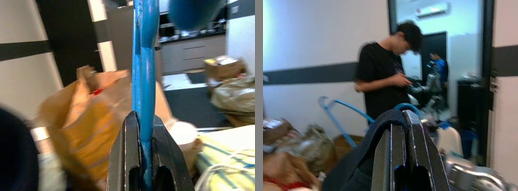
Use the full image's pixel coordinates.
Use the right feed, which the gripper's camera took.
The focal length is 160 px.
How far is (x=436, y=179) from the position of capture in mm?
61

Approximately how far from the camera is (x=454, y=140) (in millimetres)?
906

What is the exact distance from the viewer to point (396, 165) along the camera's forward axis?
0.207 ft

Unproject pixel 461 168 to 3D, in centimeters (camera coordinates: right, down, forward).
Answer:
(13.3, 14.1, 30.7)

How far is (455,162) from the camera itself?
0.317 metres

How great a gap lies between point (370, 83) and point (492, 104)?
0.797 m

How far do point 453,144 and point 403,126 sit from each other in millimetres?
932

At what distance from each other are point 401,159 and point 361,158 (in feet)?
0.133

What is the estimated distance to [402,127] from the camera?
0.087 meters

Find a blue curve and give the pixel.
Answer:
[406,106]

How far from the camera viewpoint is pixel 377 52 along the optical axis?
985 millimetres

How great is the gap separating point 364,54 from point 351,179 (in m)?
0.935

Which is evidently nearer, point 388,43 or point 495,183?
point 495,183

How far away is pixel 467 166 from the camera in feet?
1.021

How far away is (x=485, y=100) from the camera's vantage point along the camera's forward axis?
3.416 ft

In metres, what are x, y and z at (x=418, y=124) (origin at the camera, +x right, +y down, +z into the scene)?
(0.014, 0.016, 0.089)

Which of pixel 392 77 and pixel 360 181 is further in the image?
pixel 392 77

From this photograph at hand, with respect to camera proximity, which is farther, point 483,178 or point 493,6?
point 493,6
